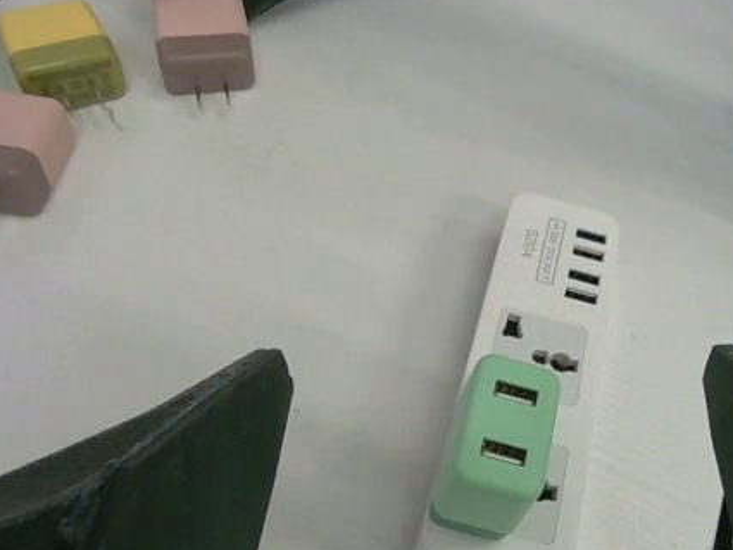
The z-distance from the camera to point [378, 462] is 27cm.
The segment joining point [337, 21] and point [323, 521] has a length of 27cm.
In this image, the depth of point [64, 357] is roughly 30cm.
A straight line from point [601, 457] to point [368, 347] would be 10cm long.
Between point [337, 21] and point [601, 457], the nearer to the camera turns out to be point [601, 457].
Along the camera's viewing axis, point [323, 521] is 26cm out.
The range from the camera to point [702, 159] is 37cm.
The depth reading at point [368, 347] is 30cm.
